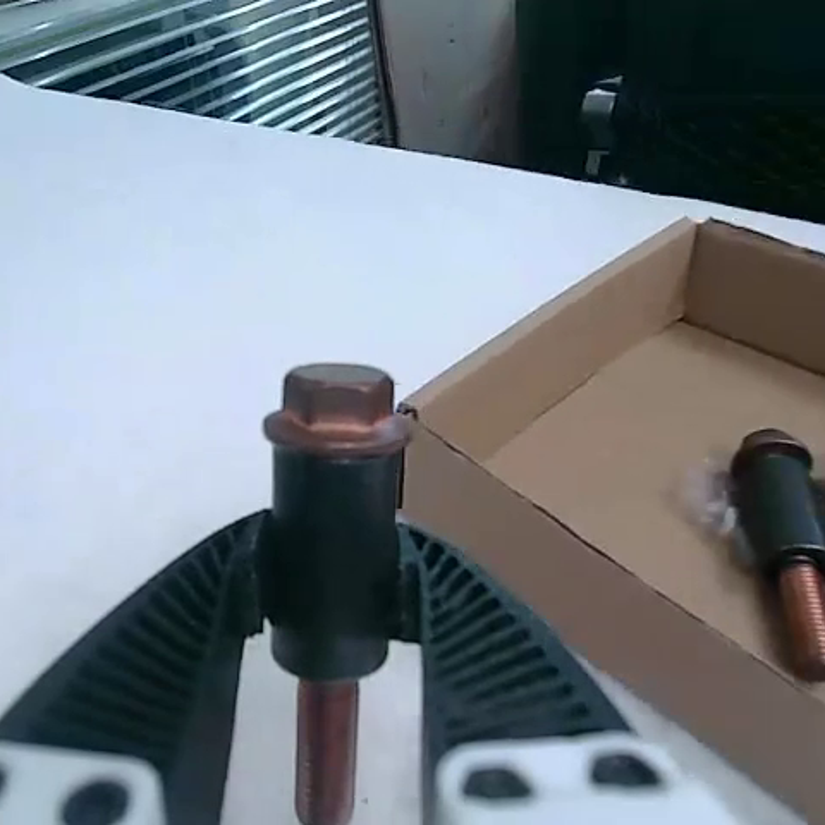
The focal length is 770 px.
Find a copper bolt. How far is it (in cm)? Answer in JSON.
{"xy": [812, 631], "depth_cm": 19.5}
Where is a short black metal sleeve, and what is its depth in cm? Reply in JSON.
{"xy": [330, 571], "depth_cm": 11.8}
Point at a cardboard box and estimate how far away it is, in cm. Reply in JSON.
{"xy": [559, 442], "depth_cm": 26.3}
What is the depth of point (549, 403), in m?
0.269
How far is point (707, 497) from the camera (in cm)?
24.5
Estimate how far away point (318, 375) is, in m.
0.117
